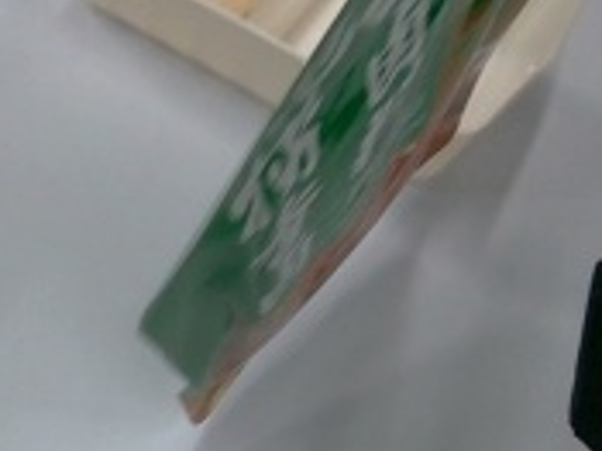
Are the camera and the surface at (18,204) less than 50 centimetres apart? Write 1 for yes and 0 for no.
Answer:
1
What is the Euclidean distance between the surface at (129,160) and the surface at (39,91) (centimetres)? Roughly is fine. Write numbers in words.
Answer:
Six centimetres.
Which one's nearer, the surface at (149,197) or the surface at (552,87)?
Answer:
The surface at (149,197).
